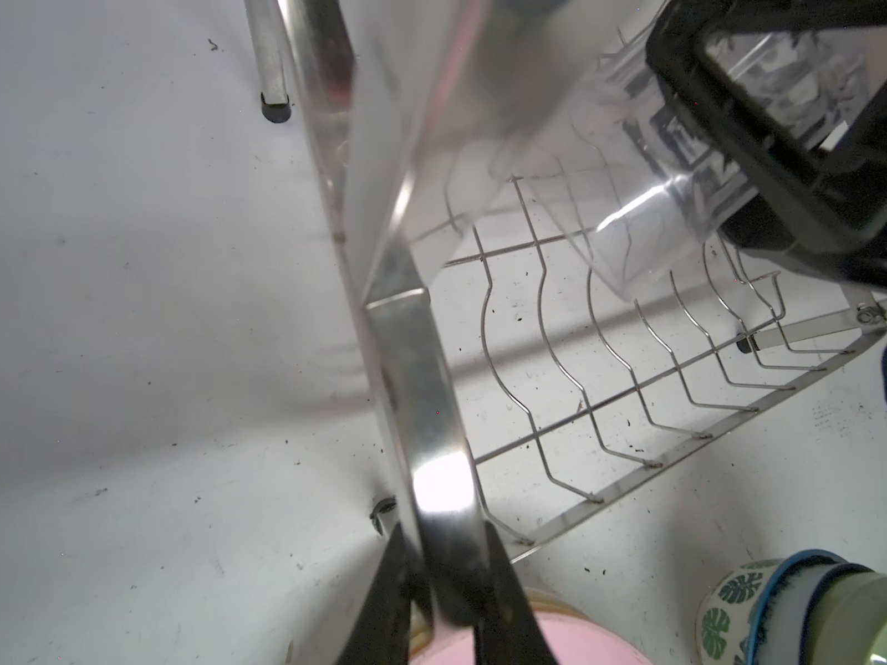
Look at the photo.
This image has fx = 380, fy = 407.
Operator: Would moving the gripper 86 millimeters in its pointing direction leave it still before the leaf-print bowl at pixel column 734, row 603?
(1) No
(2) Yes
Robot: 1
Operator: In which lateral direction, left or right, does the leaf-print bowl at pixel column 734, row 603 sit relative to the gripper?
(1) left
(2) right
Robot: 2
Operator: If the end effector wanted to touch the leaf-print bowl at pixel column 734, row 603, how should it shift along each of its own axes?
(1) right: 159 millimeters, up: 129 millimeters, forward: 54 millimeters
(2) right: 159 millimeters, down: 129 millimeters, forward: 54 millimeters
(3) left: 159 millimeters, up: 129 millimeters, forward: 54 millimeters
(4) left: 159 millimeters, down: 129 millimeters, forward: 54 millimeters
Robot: 2
